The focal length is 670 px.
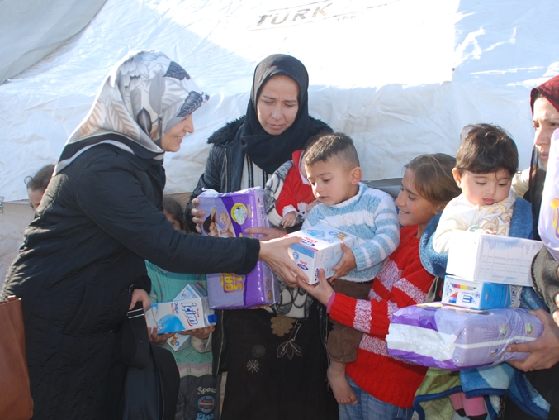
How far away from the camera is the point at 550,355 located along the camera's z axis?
1831mm

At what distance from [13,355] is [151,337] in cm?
83

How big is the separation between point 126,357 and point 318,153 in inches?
40.6

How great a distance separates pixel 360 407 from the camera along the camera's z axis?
255 centimetres

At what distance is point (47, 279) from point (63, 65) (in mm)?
2306

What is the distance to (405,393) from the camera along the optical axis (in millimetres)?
2397

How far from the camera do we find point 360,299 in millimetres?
2378

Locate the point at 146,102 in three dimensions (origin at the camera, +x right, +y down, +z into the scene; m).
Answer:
(-0.47, -0.38, 2.40)

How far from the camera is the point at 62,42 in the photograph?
4545mm

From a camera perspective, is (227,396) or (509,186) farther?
(227,396)

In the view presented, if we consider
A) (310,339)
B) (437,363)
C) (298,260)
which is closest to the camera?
(437,363)

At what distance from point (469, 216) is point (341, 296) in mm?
545

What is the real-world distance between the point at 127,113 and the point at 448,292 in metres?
1.25

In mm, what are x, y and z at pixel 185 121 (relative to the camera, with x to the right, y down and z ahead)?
(-343, -321, 2477)

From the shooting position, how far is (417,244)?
2466mm

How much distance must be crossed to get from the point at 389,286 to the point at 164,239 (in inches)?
32.3

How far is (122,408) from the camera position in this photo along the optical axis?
2410 mm

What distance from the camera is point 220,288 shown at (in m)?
2.63

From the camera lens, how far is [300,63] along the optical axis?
2980 millimetres

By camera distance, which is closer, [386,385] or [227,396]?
[386,385]

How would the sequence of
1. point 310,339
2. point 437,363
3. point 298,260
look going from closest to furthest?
point 437,363
point 298,260
point 310,339

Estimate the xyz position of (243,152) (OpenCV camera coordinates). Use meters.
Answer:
(-0.16, -0.25, 2.98)

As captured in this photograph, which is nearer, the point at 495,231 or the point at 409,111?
the point at 495,231
